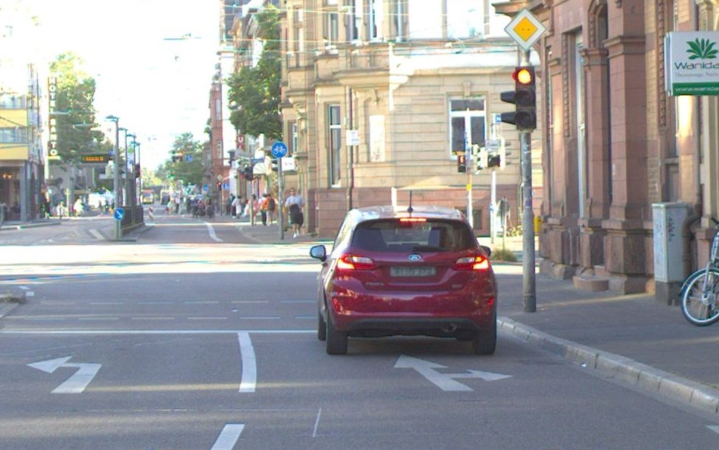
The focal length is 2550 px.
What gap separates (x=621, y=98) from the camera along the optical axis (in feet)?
124

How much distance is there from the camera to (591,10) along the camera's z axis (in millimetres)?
39687

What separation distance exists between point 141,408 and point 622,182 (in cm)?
1982

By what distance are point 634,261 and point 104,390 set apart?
16.4 m

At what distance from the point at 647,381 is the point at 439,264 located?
11.3 feet

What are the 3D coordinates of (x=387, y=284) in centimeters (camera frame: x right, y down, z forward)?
(27, 57, 2471)

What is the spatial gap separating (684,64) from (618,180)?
4078 millimetres

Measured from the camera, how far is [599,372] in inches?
916

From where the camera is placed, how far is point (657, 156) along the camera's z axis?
3507 cm

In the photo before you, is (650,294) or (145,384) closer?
(145,384)

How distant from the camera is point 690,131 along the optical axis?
34117mm

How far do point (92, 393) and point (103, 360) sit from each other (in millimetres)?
4226

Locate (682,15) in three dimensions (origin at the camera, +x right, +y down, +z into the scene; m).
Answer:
(4.33, -2.79, 34.24)

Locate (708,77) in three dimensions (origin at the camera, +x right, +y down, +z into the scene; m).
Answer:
(3.85, -1.62, 28.09)

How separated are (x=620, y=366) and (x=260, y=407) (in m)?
5.21

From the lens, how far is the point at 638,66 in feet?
117

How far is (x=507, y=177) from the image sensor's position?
73.6 metres

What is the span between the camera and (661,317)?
98.2ft

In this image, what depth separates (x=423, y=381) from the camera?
21.8m
